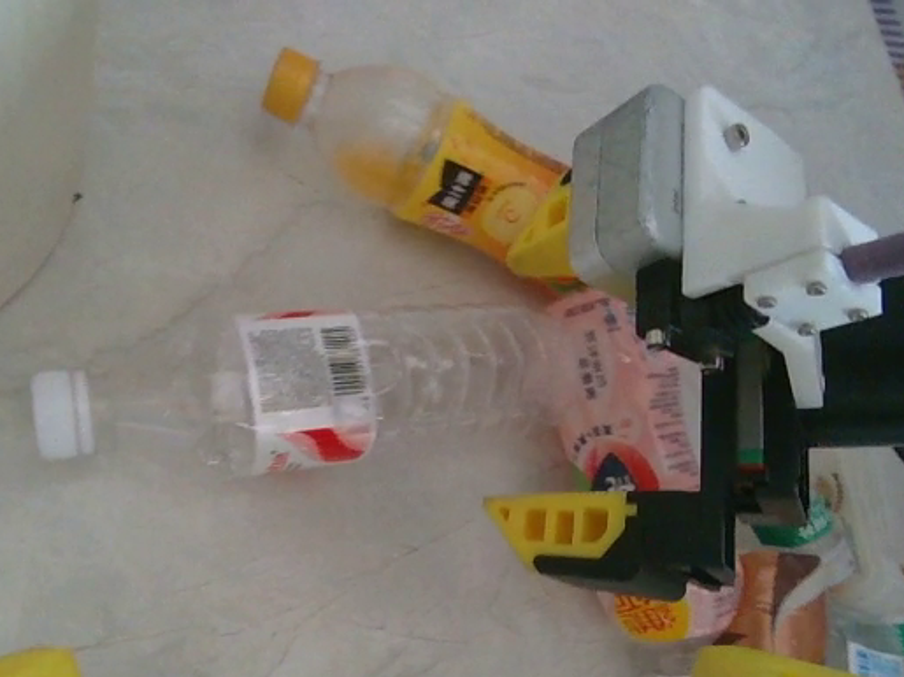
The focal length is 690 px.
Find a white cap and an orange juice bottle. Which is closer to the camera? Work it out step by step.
White cap: pixel (60, 393), depth ≈ 23.9 cm
Orange juice bottle: pixel (408, 144), depth ≈ 32.2 cm
Depths: 23.9 < 32.2
Answer: white cap
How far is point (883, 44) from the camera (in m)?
0.615
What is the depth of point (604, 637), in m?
0.356
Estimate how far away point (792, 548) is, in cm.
35.9
